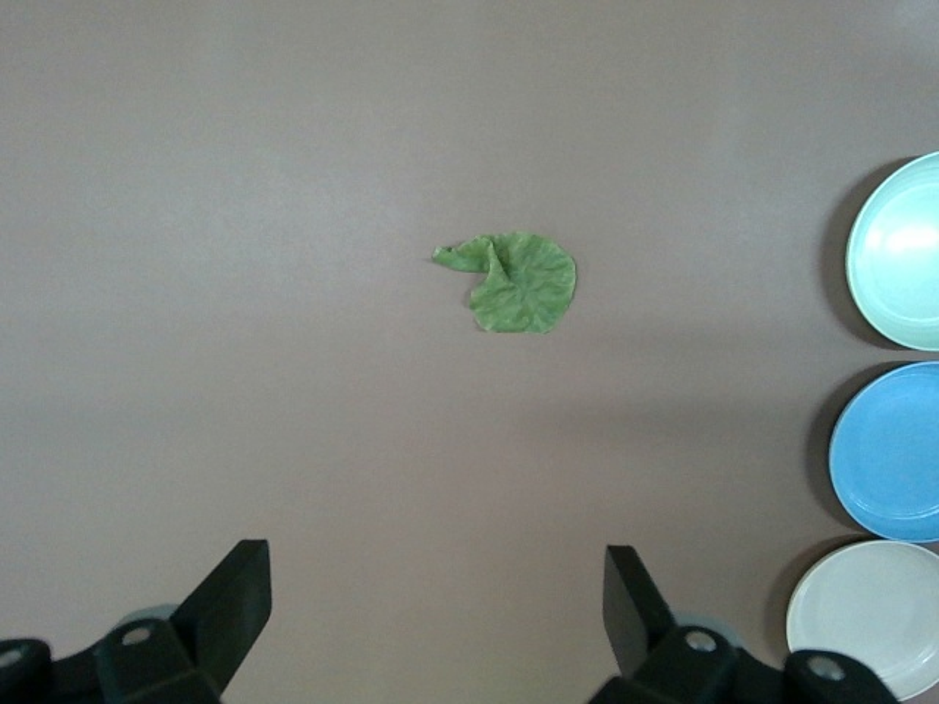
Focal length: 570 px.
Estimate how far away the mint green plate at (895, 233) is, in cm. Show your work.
Physical size: about 16.4 cm
Opposite edges: (892, 175), (892, 339)
Size in the image = 339 - 175 = 164 px
Depth = focal length * physical size / size in the image = 570 * 16.4 / 164 = 57.0 cm
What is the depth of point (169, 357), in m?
0.613
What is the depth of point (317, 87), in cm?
57.1
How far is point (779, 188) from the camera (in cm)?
57.9
